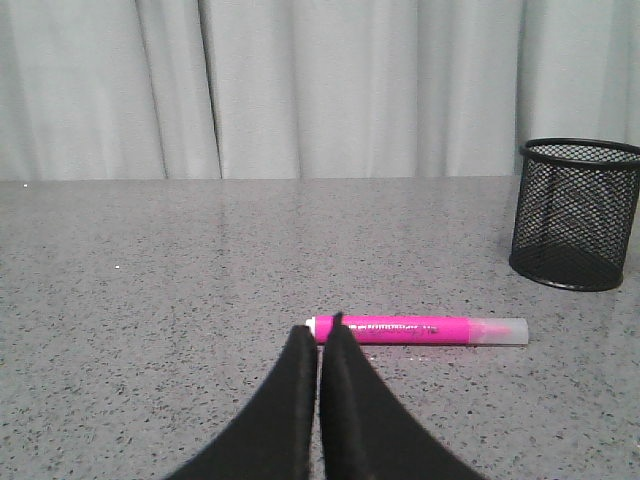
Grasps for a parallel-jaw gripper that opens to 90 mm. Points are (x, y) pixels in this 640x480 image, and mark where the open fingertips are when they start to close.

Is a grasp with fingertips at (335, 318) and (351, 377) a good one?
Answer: No

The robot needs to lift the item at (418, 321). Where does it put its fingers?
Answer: [[426, 314], [453, 365]]

